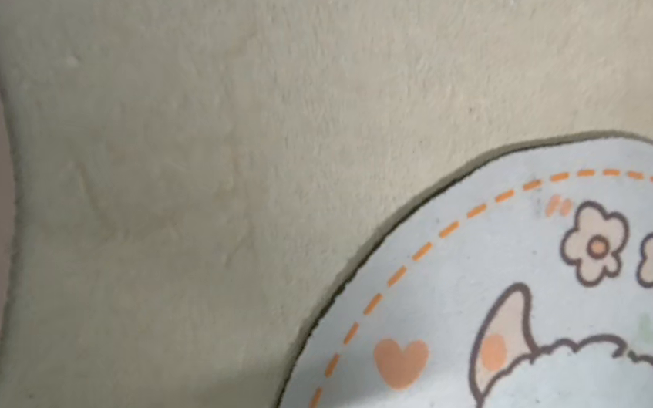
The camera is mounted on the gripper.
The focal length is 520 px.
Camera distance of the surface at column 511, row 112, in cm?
about 11.9 centimetres

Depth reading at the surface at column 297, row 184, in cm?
about 10.7 centimetres

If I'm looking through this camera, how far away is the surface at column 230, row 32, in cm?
about 10.1 centimetres

